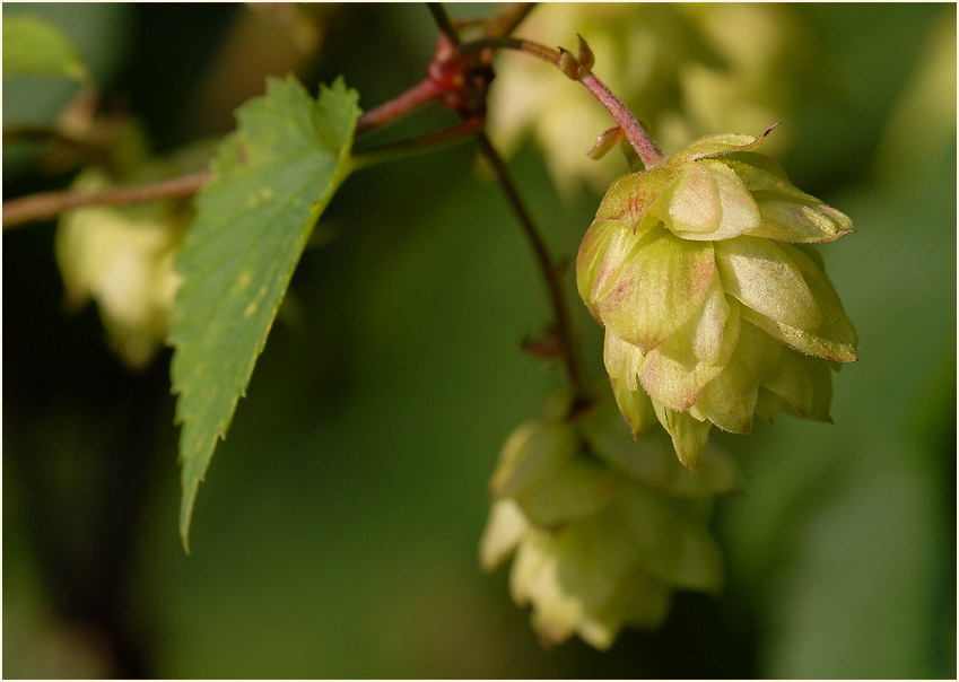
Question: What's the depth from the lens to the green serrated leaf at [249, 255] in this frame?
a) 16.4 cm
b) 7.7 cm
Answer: a

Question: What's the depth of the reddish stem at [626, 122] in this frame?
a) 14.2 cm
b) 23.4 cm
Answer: a

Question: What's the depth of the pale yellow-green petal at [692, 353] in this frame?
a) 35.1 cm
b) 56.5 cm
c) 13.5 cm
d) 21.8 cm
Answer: c

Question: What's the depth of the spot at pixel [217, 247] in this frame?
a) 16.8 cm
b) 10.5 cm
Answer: a

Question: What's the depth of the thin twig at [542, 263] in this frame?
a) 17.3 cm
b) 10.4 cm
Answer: a

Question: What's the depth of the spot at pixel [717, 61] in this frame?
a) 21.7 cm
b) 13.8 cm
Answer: a

